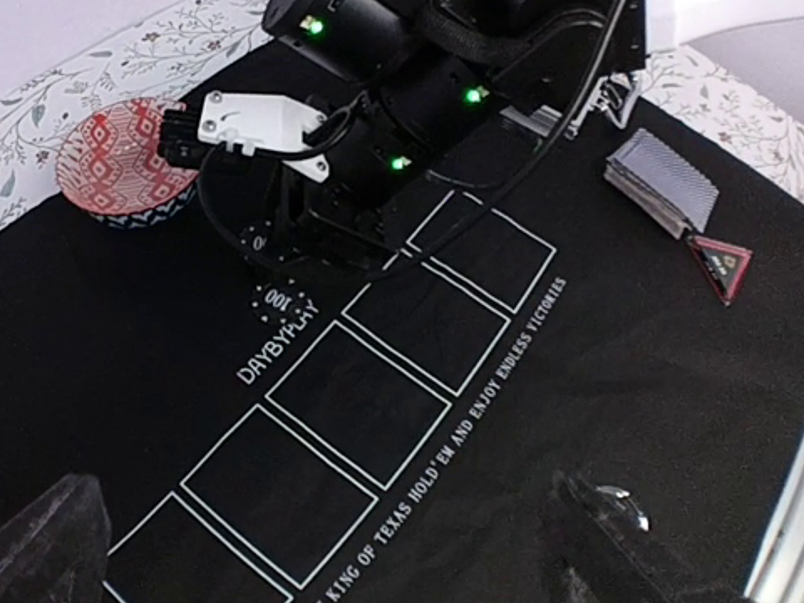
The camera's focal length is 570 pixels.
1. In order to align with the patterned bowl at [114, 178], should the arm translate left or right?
Left for the patterned bowl at [114, 178].
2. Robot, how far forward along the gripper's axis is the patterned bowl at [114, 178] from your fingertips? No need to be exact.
Roughly 35cm.
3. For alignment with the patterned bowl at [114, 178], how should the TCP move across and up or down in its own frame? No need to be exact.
Move the gripper 17cm left and 7cm down.
